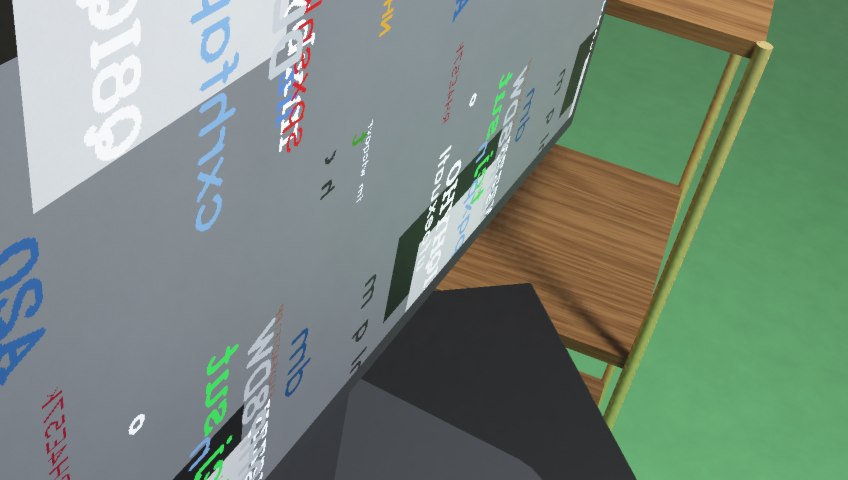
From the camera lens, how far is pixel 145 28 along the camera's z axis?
18.4 cm

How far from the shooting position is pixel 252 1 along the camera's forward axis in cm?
21.3

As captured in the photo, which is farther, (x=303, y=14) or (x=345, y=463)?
(x=345, y=463)

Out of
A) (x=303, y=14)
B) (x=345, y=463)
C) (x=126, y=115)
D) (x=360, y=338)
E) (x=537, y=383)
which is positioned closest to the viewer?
(x=126, y=115)

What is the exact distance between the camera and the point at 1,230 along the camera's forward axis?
0.561 feet

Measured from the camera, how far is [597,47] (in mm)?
2795

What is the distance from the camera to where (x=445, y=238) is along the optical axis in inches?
17.08

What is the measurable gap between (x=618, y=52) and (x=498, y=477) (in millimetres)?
2411

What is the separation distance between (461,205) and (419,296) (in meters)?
0.04

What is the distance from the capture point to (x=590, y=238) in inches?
40.96

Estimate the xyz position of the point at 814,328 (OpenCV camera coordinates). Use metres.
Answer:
(0.767, 0.174, 2.018)

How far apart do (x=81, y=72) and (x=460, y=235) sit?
293mm

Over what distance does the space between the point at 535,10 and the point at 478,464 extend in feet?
0.77

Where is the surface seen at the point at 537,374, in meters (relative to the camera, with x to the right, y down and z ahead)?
(0.065, 0.078, 0.592)

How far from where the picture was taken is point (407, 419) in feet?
1.76

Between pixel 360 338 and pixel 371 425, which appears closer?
pixel 360 338

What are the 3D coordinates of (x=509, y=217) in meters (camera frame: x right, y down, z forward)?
(0.087, -0.023, 1.045)

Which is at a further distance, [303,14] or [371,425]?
[371,425]

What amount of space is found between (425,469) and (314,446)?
0.11 metres

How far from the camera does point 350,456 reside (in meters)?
0.51

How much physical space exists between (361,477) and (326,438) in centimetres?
7.8

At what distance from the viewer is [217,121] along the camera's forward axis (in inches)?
8.68

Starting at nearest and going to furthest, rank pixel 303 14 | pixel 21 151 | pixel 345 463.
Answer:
1. pixel 21 151
2. pixel 303 14
3. pixel 345 463
